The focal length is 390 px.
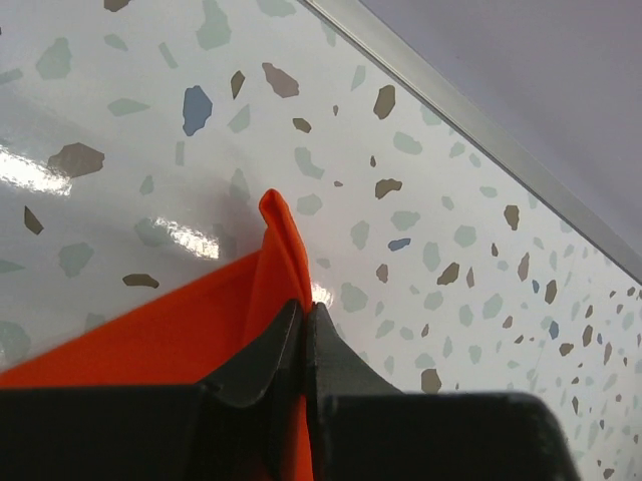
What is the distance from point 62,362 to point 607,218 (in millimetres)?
374

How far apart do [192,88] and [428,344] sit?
0.195 metres

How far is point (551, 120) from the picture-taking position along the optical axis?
243mm

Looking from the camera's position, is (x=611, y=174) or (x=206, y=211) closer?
(x=206, y=211)

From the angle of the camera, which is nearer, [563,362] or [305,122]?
[305,122]

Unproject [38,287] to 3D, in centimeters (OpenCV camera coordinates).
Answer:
(-11.2, 1.7, 14.9)

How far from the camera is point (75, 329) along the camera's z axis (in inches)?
6.16

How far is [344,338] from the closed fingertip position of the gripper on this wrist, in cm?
7.6

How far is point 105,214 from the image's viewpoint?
0.158m

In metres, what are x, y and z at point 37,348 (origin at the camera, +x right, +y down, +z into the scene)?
(-0.113, 0.041, 0.151)

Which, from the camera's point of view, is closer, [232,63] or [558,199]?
[232,63]

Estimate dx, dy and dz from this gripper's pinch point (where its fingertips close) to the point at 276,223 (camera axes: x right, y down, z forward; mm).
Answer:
(-16, -34, 38)

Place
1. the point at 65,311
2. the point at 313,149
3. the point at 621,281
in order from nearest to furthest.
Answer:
the point at 65,311 → the point at 313,149 → the point at 621,281

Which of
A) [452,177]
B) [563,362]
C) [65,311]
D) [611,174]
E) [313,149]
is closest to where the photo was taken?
[65,311]

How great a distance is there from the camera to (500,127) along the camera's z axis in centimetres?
25.5

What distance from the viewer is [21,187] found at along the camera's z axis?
0.144 m

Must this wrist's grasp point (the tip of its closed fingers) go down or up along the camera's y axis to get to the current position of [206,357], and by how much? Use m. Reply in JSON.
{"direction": "down", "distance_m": 0.027}

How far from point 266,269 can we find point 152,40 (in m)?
0.107

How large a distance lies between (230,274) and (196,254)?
0.70 inches

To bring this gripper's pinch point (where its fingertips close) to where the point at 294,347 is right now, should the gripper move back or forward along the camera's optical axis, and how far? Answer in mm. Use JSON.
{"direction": "back", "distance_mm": 51}

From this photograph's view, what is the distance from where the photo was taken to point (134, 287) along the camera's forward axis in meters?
0.165

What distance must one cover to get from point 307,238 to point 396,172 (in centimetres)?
6.6

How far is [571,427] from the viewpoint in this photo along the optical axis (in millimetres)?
333

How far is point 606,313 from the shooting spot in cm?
34.2

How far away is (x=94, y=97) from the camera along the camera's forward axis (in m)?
0.152

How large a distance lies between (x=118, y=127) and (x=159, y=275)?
63 millimetres

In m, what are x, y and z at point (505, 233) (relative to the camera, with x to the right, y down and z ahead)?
(0.123, -0.007, 0.270)
